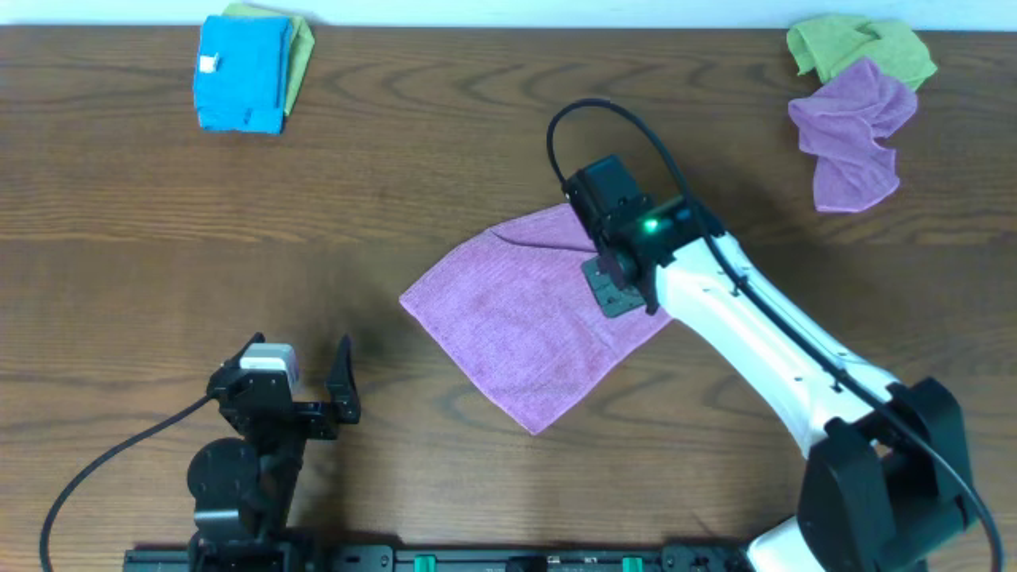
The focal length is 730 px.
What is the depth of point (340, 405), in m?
0.710
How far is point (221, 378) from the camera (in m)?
0.698
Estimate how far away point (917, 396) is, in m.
0.431
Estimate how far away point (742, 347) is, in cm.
49.8
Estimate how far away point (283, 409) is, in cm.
68.1
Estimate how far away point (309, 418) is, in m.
0.690
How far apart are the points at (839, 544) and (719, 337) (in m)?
0.154
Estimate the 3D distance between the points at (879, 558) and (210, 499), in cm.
47.5
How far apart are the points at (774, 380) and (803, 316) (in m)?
0.049
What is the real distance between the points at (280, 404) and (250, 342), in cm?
9.0
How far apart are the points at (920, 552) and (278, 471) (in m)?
0.508
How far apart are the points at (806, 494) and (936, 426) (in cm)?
8.7
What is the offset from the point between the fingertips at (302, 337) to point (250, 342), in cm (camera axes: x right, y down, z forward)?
-4.8, 0.4, -2.0
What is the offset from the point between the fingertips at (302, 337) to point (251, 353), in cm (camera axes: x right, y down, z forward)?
-5.2, 1.6, -0.5
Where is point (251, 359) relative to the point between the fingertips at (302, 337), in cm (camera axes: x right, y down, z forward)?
-5.1, 2.3, -0.6
